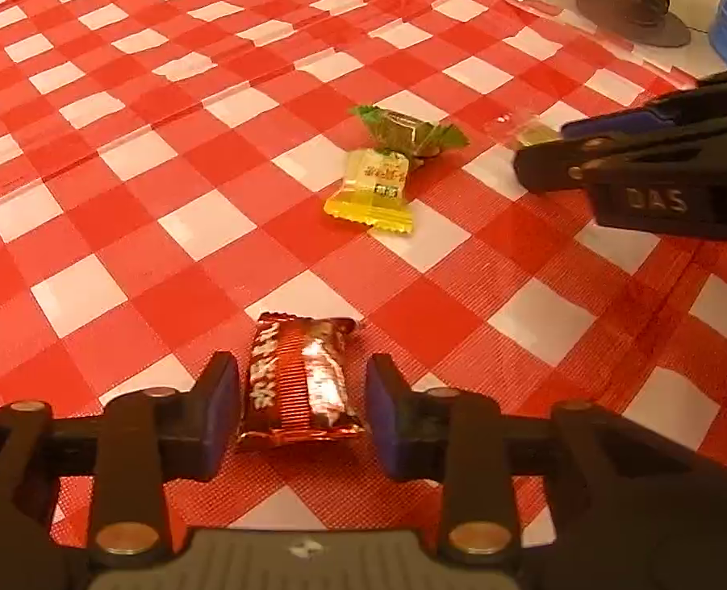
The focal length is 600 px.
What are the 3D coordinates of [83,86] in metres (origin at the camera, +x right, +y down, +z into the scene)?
(-0.146, -0.107, 0.276)

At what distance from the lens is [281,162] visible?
9.48 inches

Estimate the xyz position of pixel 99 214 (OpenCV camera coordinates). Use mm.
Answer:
(-102, -30, 217)

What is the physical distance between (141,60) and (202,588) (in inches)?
11.98

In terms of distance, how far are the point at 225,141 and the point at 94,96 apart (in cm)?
8.6

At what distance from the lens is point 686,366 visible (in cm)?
18.1

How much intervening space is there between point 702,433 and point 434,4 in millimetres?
290

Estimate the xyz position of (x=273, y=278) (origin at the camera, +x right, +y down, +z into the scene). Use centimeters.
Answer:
(-3.1, -0.6, 20.2)

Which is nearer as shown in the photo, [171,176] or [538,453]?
[538,453]

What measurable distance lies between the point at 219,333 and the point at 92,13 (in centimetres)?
28.3

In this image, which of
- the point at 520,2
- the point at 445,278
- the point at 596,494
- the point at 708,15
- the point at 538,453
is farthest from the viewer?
the point at 708,15

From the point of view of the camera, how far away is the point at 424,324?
0.193m

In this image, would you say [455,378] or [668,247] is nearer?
[455,378]

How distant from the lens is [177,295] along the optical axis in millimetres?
195

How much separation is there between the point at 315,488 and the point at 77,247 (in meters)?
0.127

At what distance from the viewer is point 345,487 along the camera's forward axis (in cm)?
15.6

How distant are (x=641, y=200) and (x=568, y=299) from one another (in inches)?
2.13

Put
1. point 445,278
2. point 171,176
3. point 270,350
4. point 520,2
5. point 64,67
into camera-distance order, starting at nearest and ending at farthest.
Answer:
point 270,350
point 445,278
point 171,176
point 64,67
point 520,2

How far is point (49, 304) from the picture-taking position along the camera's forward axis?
18.8 centimetres

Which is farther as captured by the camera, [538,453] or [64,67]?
[64,67]

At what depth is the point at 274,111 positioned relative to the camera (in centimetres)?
26.4

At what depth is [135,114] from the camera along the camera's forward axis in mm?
258

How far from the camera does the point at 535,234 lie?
0.220 meters
